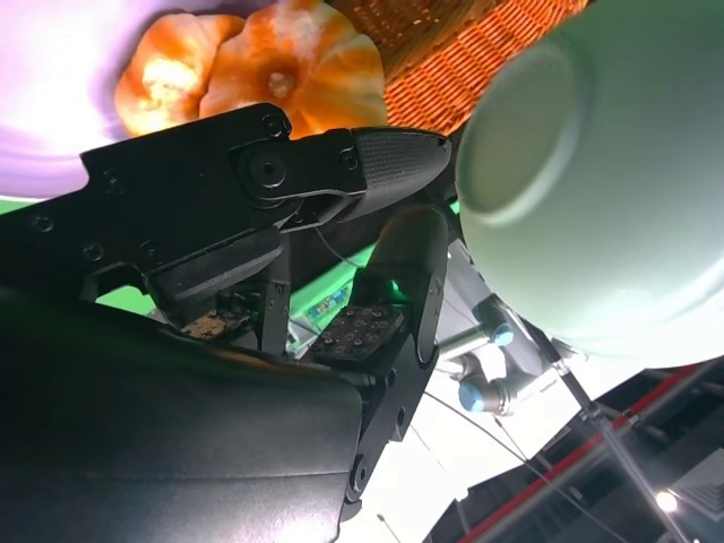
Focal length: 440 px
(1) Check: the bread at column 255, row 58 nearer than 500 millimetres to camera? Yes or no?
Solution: Yes.
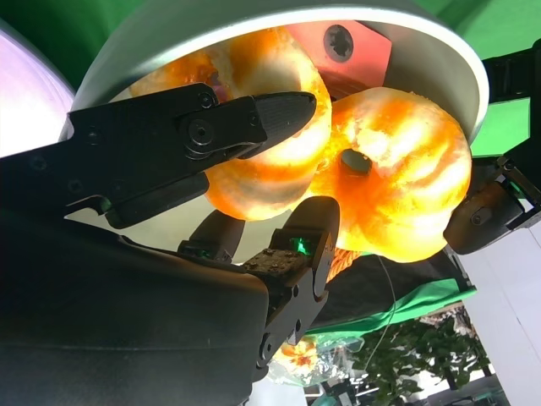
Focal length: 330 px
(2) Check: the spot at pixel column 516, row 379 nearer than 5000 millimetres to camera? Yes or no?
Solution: Yes.
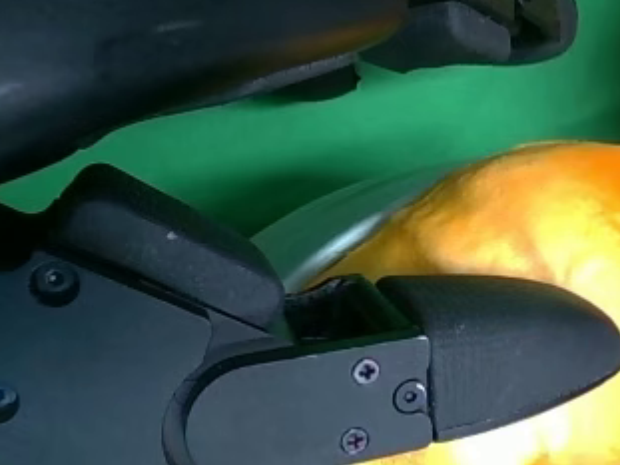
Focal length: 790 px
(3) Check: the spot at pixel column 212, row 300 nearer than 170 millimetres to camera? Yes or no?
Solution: Yes.
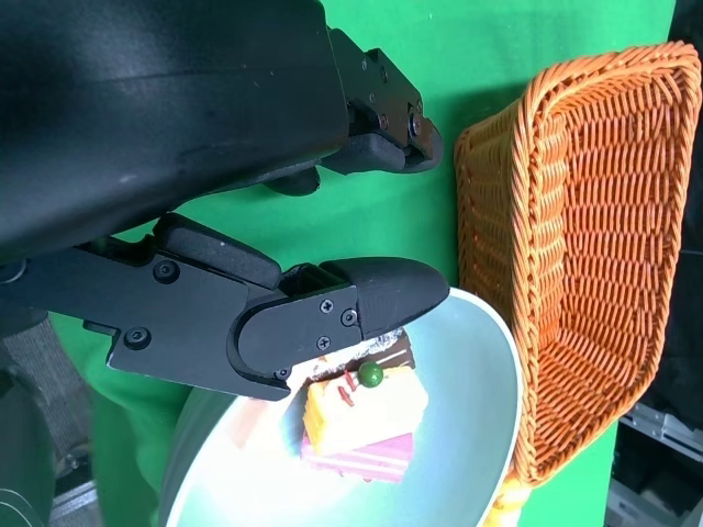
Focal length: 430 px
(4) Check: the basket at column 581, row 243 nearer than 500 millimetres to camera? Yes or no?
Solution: Yes.
